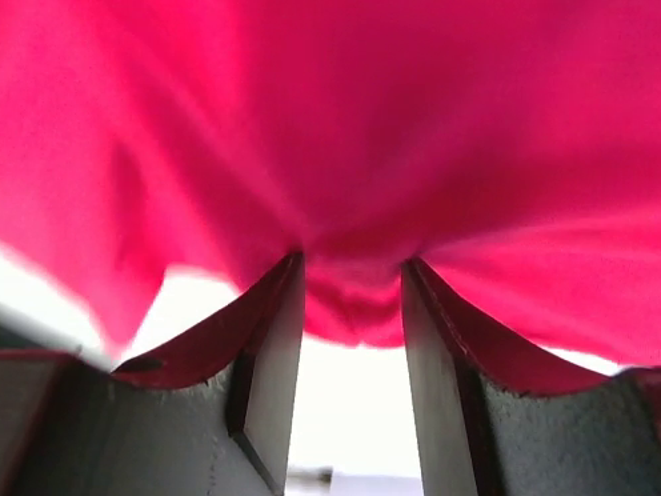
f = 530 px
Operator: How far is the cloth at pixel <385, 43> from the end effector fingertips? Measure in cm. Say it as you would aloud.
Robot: seven centimetres
